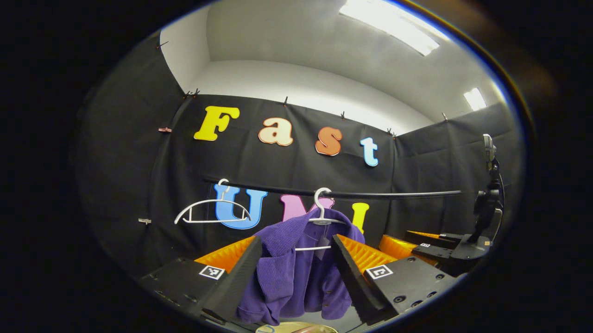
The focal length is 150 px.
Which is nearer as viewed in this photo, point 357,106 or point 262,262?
point 262,262

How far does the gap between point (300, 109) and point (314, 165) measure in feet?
1.720

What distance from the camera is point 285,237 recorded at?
294mm

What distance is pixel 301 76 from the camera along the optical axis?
164.0cm

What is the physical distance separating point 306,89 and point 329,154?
1.129m

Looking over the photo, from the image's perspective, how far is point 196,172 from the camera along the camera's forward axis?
0.793 m

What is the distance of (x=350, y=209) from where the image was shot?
942mm

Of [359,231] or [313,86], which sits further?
[313,86]

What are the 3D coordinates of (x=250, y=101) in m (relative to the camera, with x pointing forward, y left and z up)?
(1.006, 0.355, 0.590)

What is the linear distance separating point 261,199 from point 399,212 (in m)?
1.070

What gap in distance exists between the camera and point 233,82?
1.421m

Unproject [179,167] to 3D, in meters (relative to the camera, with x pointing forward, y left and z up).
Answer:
(0.768, 0.785, 0.012)

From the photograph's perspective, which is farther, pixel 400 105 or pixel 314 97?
pixel 400 105

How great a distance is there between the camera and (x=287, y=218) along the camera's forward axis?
0.835 metres

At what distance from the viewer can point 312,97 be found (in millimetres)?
1541

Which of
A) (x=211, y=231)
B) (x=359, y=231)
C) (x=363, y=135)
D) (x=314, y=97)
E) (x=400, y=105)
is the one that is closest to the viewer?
(x=359, y=231)

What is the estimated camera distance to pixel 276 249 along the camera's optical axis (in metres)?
0.283

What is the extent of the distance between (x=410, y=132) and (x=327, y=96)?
1071mm

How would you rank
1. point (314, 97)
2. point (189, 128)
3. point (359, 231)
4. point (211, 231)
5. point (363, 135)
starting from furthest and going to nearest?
point (314, 97), point (363, 135), point (189, 128), point (211, 231), point (359, 231)

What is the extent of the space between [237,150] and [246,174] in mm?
189

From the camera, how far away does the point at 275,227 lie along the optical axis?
1.017 ft

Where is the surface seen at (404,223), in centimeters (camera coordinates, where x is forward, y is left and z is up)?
(85.3, -83.5, -48.4)

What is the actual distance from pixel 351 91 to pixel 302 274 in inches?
86.08
